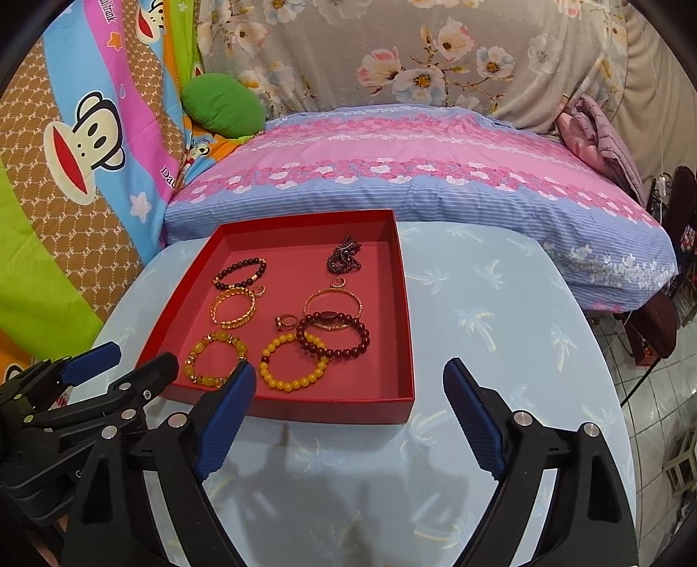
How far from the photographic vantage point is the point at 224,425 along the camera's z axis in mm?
74

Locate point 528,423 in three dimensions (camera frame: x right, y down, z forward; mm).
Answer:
(53, 39, 61)

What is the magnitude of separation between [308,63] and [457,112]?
2.022ft

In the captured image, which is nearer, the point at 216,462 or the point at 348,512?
the point at 216,462

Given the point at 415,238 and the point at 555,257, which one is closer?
the point at 415,238

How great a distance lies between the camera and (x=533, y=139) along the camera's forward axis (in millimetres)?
721

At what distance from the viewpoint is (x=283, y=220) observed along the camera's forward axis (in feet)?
1.104

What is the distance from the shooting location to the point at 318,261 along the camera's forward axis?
337 millimetres

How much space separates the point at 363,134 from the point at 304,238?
0.488 meters

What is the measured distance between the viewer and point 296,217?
1.092ft

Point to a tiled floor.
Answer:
(667, 415)

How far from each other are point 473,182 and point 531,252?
16.5cm

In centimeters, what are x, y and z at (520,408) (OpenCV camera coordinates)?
(14.3, 9.6, 18.0)

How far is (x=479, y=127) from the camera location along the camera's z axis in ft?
2.482

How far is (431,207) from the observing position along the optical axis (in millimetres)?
398

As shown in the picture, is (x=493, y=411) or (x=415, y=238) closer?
(x=493, y=411)

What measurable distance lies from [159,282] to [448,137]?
0.769 m

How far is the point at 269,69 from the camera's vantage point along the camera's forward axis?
0.783 m
